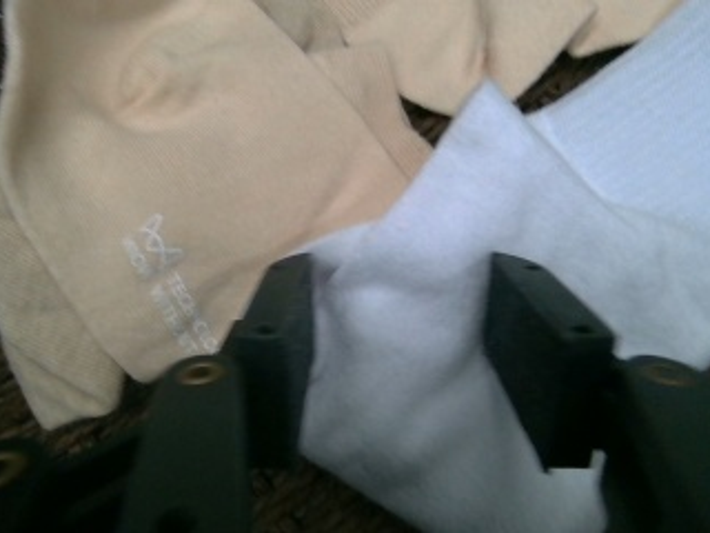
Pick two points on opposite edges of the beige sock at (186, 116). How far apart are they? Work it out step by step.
True size ≈ 7.9 cm
Opposite edges: (31, 244), (285, 36)
Size in the image = √((285 − 31)² + (244 − 36)²) = 328 px
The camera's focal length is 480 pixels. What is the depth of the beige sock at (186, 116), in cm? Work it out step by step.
Depth = focal length × true size / size in the image = 480 × 7.9 / 328 = 11.6 cm
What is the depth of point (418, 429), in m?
0.090
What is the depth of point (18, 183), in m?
0.102
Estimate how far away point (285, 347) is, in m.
0.071
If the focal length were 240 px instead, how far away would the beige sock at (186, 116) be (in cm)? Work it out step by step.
Depth = focal length × true size / size in the image = 240 × 7.9 / 328 = 5.8 cm
